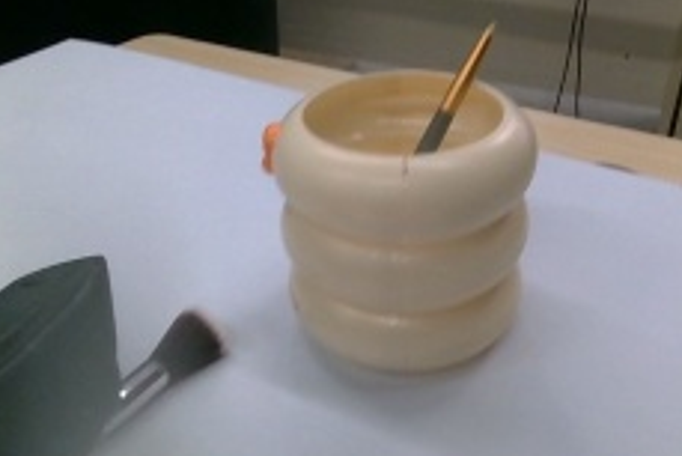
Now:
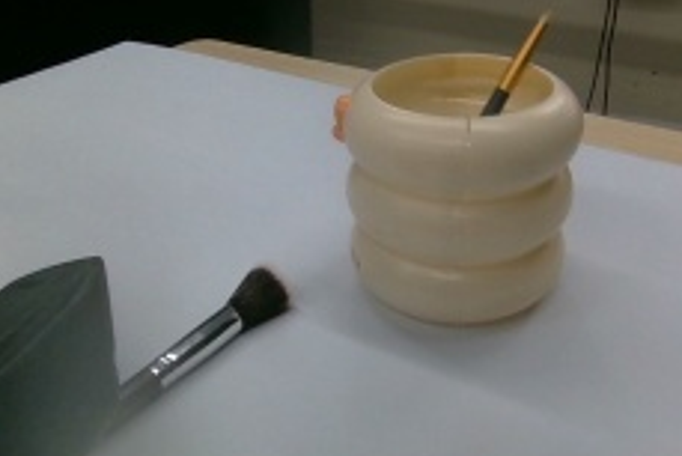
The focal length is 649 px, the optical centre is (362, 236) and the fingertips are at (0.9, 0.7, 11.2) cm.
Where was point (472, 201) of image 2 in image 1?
[413, 245]
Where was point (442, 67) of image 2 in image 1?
[384, 85]
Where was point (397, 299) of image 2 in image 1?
[339, 345]
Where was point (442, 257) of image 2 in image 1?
[383, 303]
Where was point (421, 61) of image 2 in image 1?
[359, 80]
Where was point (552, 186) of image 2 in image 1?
[503, 224]
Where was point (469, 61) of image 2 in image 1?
[414, 78]
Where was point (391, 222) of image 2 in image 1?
[328, 265]
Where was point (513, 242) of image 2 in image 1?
[461, 287]
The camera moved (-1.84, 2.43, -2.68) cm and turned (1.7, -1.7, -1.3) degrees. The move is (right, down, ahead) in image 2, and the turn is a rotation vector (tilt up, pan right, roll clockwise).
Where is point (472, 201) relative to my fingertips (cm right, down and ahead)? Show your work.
Match in image 1: (413, 245)
Lens distortion: small
Corrected for the turn = (413, 245) rotated by (-1.7, 1.7, 1.3) degrees = (432, 266)
Parallax in y = 266 − 201 = 65 px
Pixels from centre = 266 − 236 = 30 px
Depth = (focal length × move down − pixels from centre × move ahead) ÷ parallax = (649 × 2.43 − 30 × (-2.68)) ÷ 65 = (1577.07 − (-80.4)) ÷ 65 = 1657.47 ÷ 65 = 25.5 cm
Right of the camera = (x − centre x) × depth ÷ focal length = (472 − 362) × 25.5 ÷ 649 = 4.3 cm
Down from the camera = (y − centre y) × depth ÷ focal length = (201 − 236) × 25.5 ÷ 649 = -1.4 cm
Offset = (right, down, depth) − fingertips = (4.3, -1.4, 25.5) − (0.9, 0.7, 11.2) = (3.4, -2.1, 14.3) cm
Between the fingers? no
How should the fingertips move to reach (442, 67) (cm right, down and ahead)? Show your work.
Match in image 1: (384, 85)
Lens distortion: small
Corrected for the turn = (384, 85) rotated by (-1.7, 1.7, 1.3) degrees = (406, 106)
Parallax in y = 106 − 67 = 39 px
Pixels from centre = 106 − 236 = -130 px
Depth = (focal length × move down − pixels from centre × move ahead) ÷ parallax = (649 × 2.43 − (-130) × (-2.68)) ÷ 39 = (1577.07 − 348.4) ÷ 39 = 1228.67 ÷ 39 = 31.5 cm
Right of the camera = (x − centre x) × depth ÷ focal length = (442 − 362) × 31.5 ÷ 649 = 3.9 cm
Down from the camera = (y − centre y) × depth ÷ focal length = (67 − 236) × 31.5 ÷ 649 = -8.2 cm
Offset = (right, down, depth) − fingertips = (3.9, -8.2, 31.5) − (0.9, 0.7, 11.2) = (3.0, -8.9, 20.3) cm
Between the fingers? no
